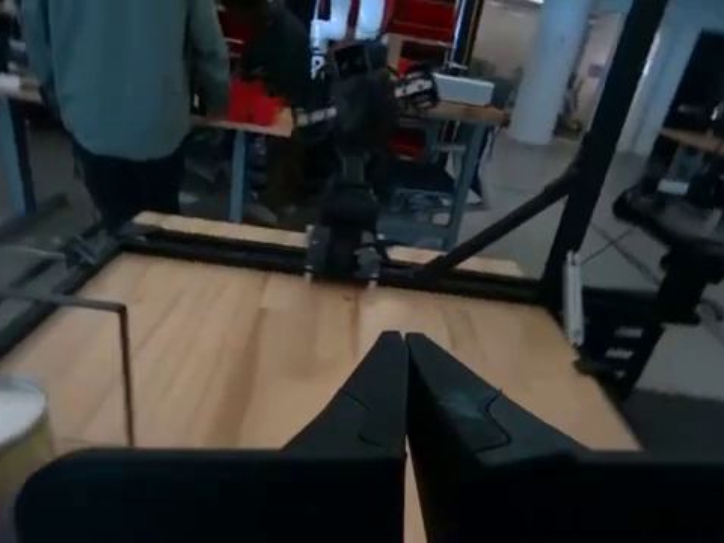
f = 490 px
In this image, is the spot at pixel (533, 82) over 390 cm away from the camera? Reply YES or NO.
YES.

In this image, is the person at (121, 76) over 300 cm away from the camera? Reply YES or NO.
NO.

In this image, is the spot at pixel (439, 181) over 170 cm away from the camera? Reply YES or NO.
YES.

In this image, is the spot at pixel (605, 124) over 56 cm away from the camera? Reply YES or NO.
YES.

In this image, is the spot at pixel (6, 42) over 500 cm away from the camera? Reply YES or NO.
NO.

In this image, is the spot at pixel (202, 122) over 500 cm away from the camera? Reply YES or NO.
NO.

